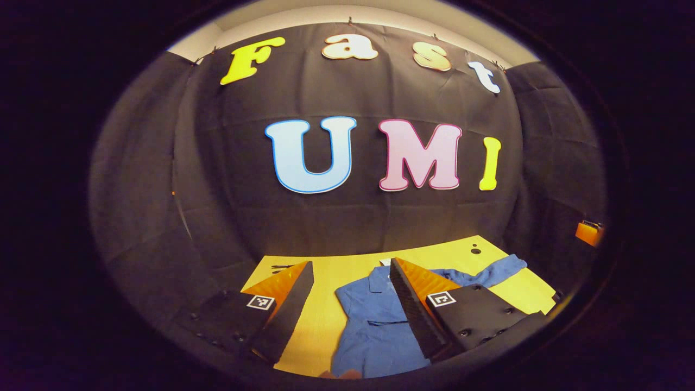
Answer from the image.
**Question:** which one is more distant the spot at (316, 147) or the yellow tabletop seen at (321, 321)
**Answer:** spot at (316, 147)

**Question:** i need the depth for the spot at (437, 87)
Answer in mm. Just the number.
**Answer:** 520

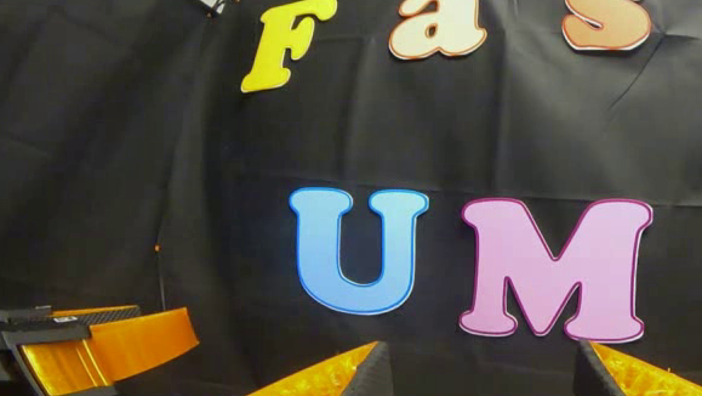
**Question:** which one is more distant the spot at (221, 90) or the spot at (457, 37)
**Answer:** spot at (221, 90)

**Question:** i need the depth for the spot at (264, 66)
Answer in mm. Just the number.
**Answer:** 1038

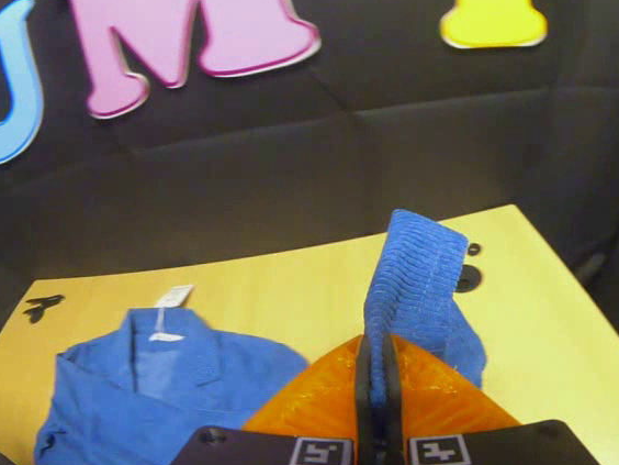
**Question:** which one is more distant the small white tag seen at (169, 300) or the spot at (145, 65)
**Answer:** small white tag seen at (169, 300)

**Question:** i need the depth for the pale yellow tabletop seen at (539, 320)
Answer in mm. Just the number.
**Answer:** 314

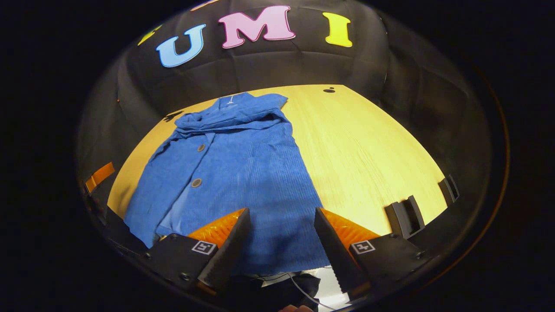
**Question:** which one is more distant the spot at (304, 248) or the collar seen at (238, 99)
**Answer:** collar seen at (238, 99)

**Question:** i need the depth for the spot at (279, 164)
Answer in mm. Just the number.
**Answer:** 235

